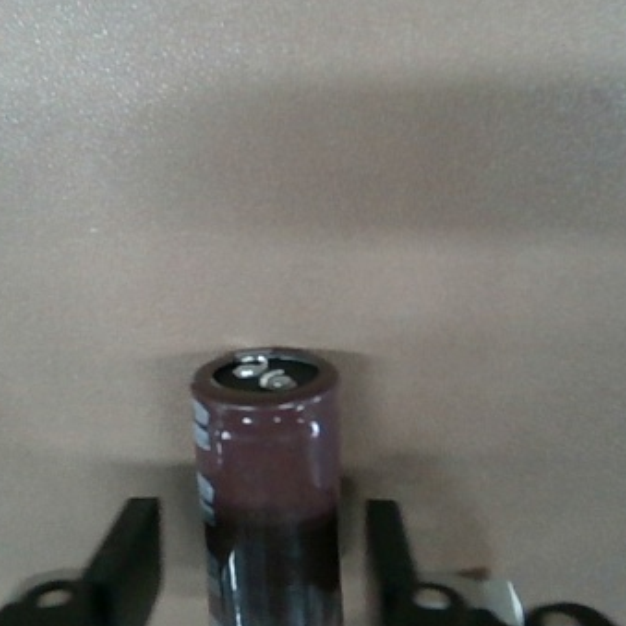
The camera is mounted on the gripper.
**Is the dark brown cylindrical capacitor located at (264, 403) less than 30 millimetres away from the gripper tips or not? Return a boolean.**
False

